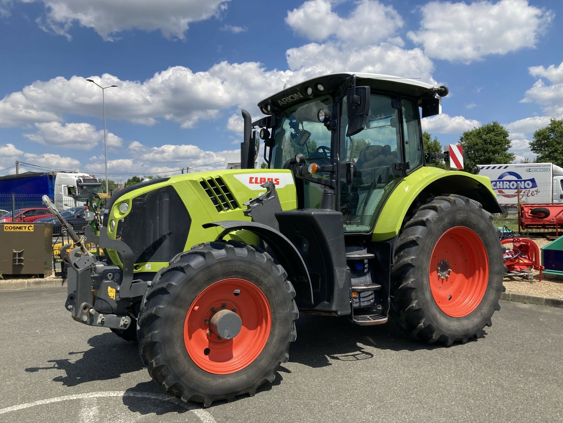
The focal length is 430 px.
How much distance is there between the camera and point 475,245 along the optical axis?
16.6ft

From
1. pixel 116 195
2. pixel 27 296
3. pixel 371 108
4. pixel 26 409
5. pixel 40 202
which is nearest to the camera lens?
pixel 26 409

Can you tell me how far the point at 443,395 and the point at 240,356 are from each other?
1652 mm

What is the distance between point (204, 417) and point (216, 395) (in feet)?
0.63

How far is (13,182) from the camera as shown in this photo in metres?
24.8

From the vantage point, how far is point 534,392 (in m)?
3.46

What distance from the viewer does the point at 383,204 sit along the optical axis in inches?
182

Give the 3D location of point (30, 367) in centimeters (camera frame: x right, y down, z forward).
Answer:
(-244, 151, 419)

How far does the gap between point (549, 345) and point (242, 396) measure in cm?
324

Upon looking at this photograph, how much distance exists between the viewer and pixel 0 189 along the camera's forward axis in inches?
1019

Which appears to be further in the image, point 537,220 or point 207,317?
point 537,220

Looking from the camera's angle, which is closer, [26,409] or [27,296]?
[26,409]

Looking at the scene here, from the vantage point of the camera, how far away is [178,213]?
3.89 m

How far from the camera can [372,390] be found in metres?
3.55

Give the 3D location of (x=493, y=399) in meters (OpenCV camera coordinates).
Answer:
(1.64, 1.45, 3.34)

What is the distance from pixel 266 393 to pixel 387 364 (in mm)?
1266

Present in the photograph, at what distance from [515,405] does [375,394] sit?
40.4 inches

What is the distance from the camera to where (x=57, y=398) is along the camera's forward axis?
11.4ft

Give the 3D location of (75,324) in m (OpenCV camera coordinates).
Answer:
(-2.75, 1.50, 5.76)

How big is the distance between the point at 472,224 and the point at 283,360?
270 centimetres

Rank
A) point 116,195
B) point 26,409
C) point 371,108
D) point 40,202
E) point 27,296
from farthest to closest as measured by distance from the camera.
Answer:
point 40,202
point 27,296
point 371,108
point 116,195
point 26,409

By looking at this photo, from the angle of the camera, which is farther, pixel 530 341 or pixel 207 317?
pixel 530 341

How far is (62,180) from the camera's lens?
23.2m
